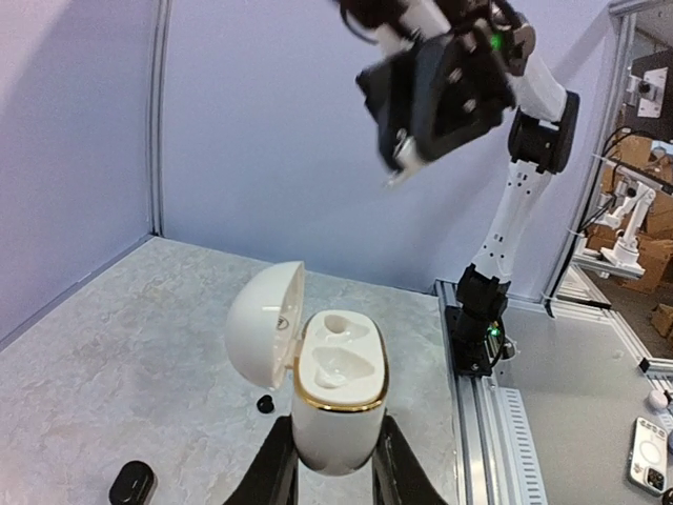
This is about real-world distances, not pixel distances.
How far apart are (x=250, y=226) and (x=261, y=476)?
2.661ft

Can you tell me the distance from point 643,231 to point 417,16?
13.872 feet

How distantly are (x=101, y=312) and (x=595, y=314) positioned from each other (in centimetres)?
113.8

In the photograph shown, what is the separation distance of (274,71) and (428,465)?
0.758m

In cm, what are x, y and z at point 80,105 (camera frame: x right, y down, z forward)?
(-48.5, -27.1, 53.1)

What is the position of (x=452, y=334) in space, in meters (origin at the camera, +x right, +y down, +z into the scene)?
(0.218, 0.158, 0.619)

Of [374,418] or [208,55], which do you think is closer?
[374,418]

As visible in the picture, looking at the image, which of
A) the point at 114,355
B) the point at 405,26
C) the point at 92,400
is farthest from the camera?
the point at 114,355

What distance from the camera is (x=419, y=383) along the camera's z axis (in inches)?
20.39

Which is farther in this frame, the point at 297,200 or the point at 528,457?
the point at 297,200

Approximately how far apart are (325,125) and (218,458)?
2.079 feet

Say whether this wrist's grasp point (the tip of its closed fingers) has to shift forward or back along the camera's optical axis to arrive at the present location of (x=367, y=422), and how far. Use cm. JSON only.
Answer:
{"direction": "back", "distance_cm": 2.1}

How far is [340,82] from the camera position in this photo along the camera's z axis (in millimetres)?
682

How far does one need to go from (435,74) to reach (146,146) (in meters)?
0.829

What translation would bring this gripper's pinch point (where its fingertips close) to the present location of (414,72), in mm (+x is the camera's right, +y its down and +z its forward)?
(46, -152, 90)

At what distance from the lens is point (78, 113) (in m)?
0.532

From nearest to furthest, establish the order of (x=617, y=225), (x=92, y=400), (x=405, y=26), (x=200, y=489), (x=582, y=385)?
(x=405, y=26) → (x=200, y=489) → (x=92, y=400) → (x=582, y=385) → (x=617, y=225)

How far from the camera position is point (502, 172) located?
69.6 cm

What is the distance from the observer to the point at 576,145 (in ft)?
2.084

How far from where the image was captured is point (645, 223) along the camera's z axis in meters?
2.834

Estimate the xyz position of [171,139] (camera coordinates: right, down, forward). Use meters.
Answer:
(-0.397, -0.266, 0.794)

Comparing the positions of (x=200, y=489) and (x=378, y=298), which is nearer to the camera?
(x=200, y=489)

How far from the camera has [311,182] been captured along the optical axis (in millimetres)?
777

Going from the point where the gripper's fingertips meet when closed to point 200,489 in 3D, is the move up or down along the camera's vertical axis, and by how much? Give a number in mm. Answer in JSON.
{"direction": "down", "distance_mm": 213}

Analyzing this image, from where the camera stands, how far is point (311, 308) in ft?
2.177

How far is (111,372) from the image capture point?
431 millimetres

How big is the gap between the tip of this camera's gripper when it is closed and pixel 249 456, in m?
0.351
